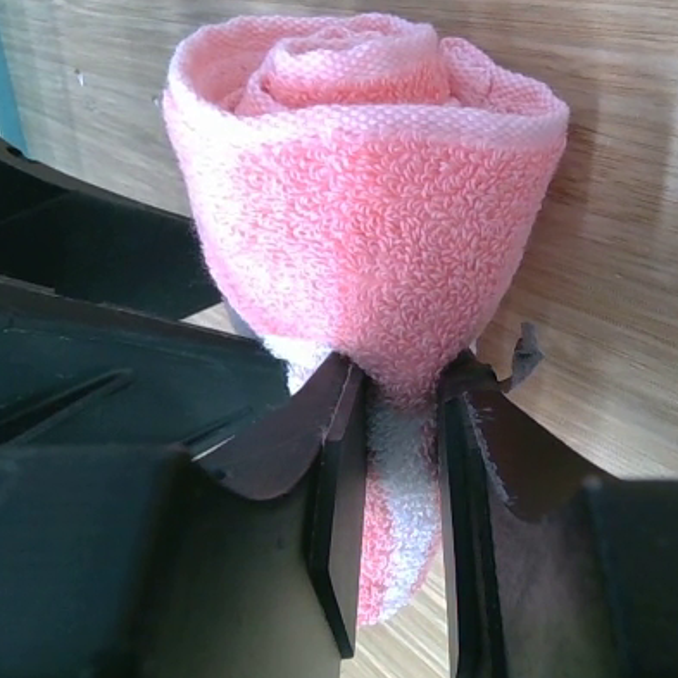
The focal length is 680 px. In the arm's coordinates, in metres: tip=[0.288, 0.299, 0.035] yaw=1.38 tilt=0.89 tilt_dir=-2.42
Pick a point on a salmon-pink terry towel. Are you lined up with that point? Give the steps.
Salmon-pink terry towel: at (370, 166)
Where the gripper would land, going straight down: (472, 328)
Error right in the image: about 0.016 m (measured parallel to the ground, though from here the point appears left of the landing spot)
Error up in the image: about 0.049 m
Image right, in the arm's axes = (cos(yaw), sin(yaw)) = (cos(1.38), sin(1.38)) = (0.190, 0.982)
Image up, in the arm's axes = (-sin(yaw), cos(yaw)) = (-0.982, 0.190)
Move = error right * image right + error up * image up = 0.016 * (0.190, 0.982) + 0.049 * (-0.982, 0.190) = (-0.045, 0.025) m
Goal = tip + move = (0.288, 0.299) + (-0.045, 0.025) = (0.243, 0.324) m
Distance to move = sqrt((-0.045)^2 + 0.025^2) = 0.051 m
Lined up (within 0.02 m)? 0.051 >= 0.02, so no
